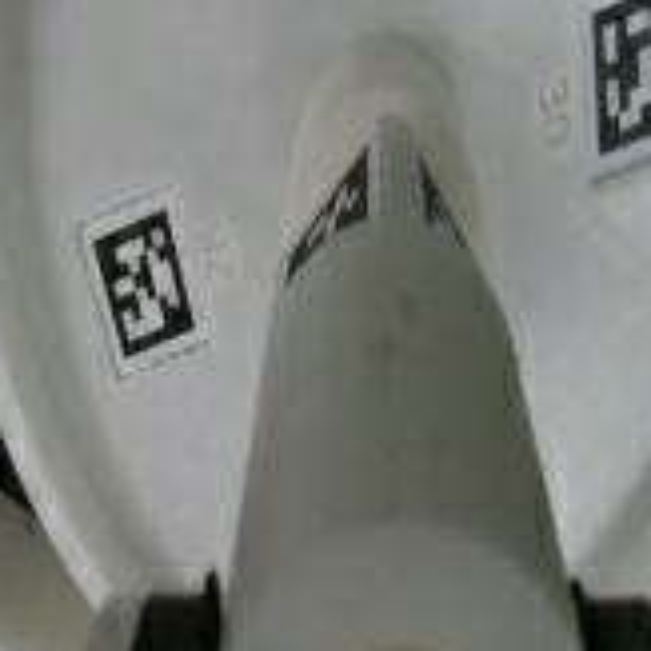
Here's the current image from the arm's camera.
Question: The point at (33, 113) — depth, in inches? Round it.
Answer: 6 in

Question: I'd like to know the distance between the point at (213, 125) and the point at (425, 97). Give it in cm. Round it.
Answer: 5 cm

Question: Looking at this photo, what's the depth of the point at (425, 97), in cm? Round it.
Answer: 14 cm

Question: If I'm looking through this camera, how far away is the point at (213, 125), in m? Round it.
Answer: 0.15 m

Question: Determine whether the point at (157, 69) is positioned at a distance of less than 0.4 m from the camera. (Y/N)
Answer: Y

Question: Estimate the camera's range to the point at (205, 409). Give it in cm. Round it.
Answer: 17 cm

